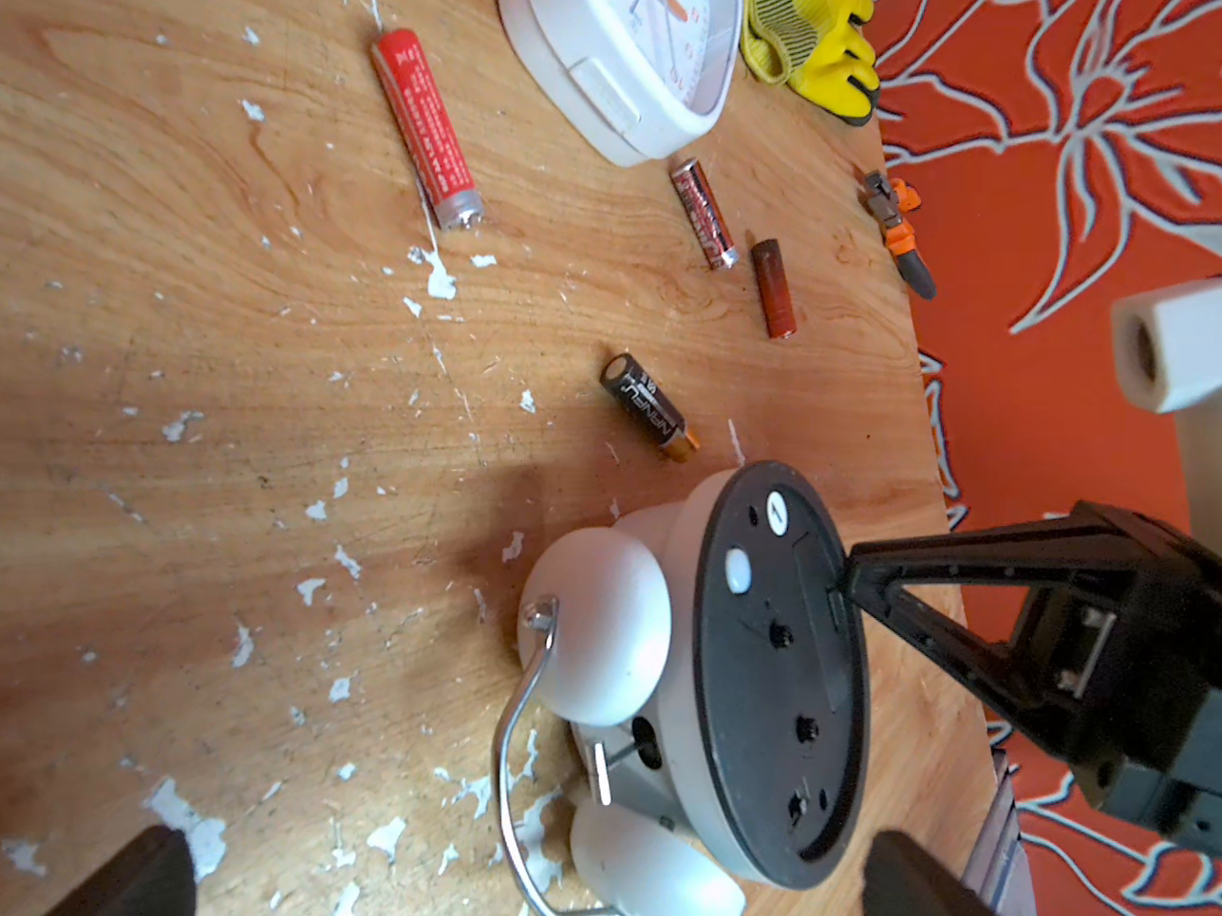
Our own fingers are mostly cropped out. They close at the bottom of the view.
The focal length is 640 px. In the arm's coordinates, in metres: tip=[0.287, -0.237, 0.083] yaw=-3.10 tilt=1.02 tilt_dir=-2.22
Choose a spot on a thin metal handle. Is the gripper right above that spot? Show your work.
Thin metal handle: at (543, 612)
Spot straight below the gripper: (324, 803)
Gap right in the picture ≈ 0.037 m
Gap up in the picture ≈ 0.039 m
Picture right, in the arm's axes = (cos(yaw), sin(yaw)) = (cos(-3.10), sin(-3.10)) = (-0.999, -0.042)
Picture up, in the arm's axes = (-sin(yaw), cos(yaw)) = (0.042, -0.999)
Move = gap right × picture right + gap up × picture up = 0.037 × (-0.999, -0.042) + 0.039 × (0.042, -0.999) = (-0.035, -0.041) m
New position = tip + move = (0.287, -0.237) + (-0.035, -0.041) = (0.252, -0.278) m
Distance to move = √((-0.035)² + (-0.041)²) = 0.054 m
Lined up (within 0.02 m)? 0.054 ≥ 0.02, so no
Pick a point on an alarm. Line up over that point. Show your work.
Alarm: at (625, 24)
Spot straight below the gripper: (324, 803)
Gap right in the picture ≈ 0.064 m
Gap up in the picture ≈ 0.220 m
Picture right, in the arm's axes = (cos(yaw), sin(yaw)) = (cos(-3.10), sin(-3.10)) = (-0.999, -0.042)
Picture up, in the arm's axes = (-sin(yaw), cos(yaw)) = (0.042, -0.999)
Move = gap right × picture right + gap up × picture up = 0.064 × (-0.999, -0.042) + 0.220 × (0.042, -0.999) = (-0.055, -0.222) m
New position = tip + move = (0.287, -0.237) + (-0.055, -0.222) = (0.232, -0.459) m
Distance to move = √((-0.055)² + (-0.222)²) = 0.229 m
Lined up to begin with (within 0.02 m)? 0.229 ≥ 0.02, so no
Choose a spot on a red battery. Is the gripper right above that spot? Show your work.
Red battery: at (397, 55)
Spot straight below the gripper: (324, 803)
Gap right in the picture ≈ -0.003 m
Gap up in the picture ≈ 0.176 m
Picture right, in the arm's axes = (cos(yaw), sin(yaw)) = (cos(-3.10), sin(-3.10)) = (-0.999, -0.042)
Picture up, in the arm's axes = (-sin(yaw), cos(yaw)) = (0.042, -0.999)
Move = gap right × picture right + gap up × picture up = -0.003 × (-0.999, -0.042) + 0.176 × (0.042, -0.999) = (0.010, -0.176) m
New position = tip + move = (0.287, -0.237) + (0.010, -0.176) = (0.297, -0.413) m
Distance to move = √(0.010² + (-0.176)²) = 0.176 m
Lined up (within 0.02 m)? 0.176 ≥ 0.02, so no
